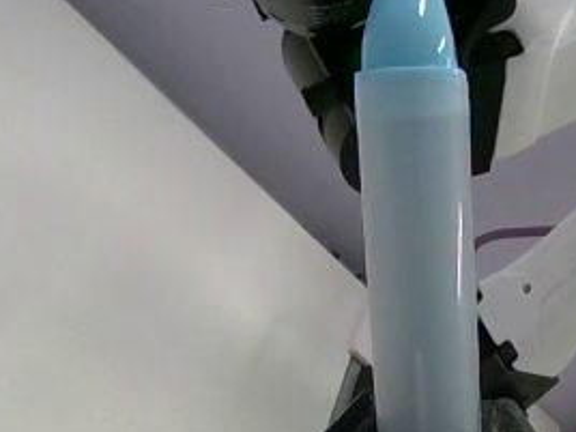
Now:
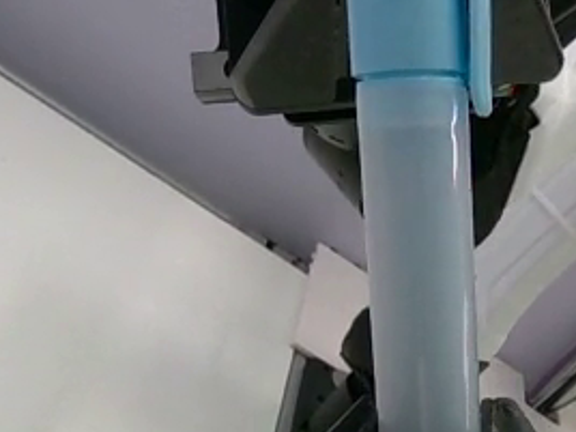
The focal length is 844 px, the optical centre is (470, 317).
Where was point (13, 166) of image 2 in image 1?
[114, 130]
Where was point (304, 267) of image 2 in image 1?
[363, 283]
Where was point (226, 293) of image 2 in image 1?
[293, 289]
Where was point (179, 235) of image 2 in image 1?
[255, 226]
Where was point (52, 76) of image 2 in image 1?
[156, 60]
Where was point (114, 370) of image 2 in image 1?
[185, 336]
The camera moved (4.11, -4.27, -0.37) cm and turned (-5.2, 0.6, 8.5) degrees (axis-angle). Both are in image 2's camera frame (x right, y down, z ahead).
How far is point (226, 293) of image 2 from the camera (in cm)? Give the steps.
Same point in image 1: (293, 289)
Lens distortion: small
With the camera's turn undone = (293, 289) rotated by (5.2, -0.6, -8.5) degrees = (275, 239)
Parallax in y = 239 − 293 = -54 px
Pixels from centre = 239 − 317 = -78 px
Depth = (focal length × move down − pixels from centre × move ahead) / parallax = (844 × (-4.27) − (-78) × (-0.37)) / (-54) = (-3603.88 − 28.86) / (-54) = -3632.74 / (-54) = 67.3 cm
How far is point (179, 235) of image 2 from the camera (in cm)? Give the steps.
Same point in image 1: (255, 226)
Lens distortion: small
With the camera's turn undone = (255, 226) rotated by (5.2, -0.6, -8.5) degrees = (226, 182)
Parallax in y = 182 − 235 = -53 px
Pixels from centre = 182 − 317 = -135 px
Depth = (focal length × move down − pixels from centre × move ahead) / parallax = (844 × (-4.27) − (-135) × (-0.37)) / (-53) = (-3603.88 − 49.95) / (-53) = -3653.83 / (-53) = 68.9 cm
